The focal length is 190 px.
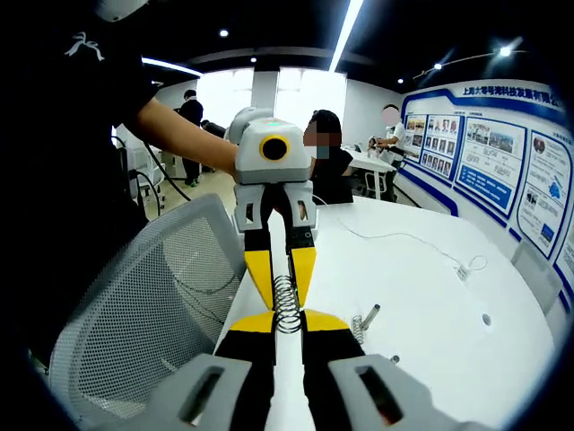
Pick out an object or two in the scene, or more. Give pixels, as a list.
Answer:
- mesh chair (153, 297)

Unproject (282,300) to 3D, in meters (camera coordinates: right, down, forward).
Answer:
(-0.006, 0.058, 0.131)

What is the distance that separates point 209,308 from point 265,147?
0.938 feet

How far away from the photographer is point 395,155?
7.328 ft

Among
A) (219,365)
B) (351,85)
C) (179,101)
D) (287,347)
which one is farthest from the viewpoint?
(179,101)

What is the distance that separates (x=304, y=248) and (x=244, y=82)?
523.7 cm

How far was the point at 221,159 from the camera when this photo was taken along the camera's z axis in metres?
0.275

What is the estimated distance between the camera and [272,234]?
49.7 centimetres

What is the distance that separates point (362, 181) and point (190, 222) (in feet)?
8.099

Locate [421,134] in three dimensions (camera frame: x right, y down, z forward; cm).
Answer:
(264.5, -176.2, 281.8)

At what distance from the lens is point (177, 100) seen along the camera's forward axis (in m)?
3.955

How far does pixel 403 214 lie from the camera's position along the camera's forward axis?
0.716 metres

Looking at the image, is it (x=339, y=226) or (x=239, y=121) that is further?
(x=339, y=226)

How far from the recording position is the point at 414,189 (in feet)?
10.498

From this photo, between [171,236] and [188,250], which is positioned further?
[188,250]

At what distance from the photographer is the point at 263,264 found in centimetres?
15.0

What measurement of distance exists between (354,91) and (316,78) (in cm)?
98.1

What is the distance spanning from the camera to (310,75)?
3.569 metres
